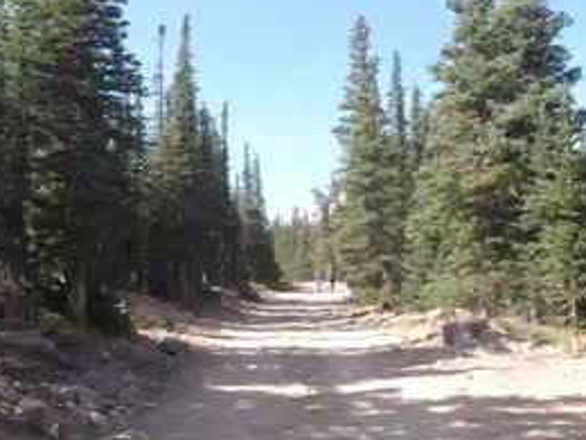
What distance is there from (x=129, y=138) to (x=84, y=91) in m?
3.52

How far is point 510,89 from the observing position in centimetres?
3713

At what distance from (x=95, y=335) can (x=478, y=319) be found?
1196 cm

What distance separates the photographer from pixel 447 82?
41.1 metres

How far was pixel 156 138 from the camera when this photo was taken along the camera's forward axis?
64.9 metres

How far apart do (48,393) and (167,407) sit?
2094mm

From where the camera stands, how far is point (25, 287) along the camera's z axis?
27701mm

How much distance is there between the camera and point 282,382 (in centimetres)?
2284

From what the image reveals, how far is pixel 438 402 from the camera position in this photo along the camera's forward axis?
18596mm

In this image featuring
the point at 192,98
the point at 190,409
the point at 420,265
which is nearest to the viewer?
the point at 190,409

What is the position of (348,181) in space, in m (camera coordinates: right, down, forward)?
(3.33, -2.30, 66.36)

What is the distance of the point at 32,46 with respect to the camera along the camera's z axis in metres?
30.4

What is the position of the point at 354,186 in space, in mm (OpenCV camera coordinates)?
(3633, -1968, 64474)

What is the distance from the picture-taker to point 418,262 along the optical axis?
51.3 metres

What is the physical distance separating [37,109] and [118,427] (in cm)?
1456

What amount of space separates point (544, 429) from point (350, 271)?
183 ft

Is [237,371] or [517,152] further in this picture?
[517,152]

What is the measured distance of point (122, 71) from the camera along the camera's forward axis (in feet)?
110

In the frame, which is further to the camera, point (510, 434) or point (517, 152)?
point (517, 152)

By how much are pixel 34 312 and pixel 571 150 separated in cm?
1578

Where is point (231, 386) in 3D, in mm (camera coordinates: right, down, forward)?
(-1265, 3410, 22432)

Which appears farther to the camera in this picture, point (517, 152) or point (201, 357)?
point (517, 152)

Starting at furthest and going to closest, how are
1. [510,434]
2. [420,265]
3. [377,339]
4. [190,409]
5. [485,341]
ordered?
[420,265] > [377,339] > [485,341] > [190,409] > [510,434]
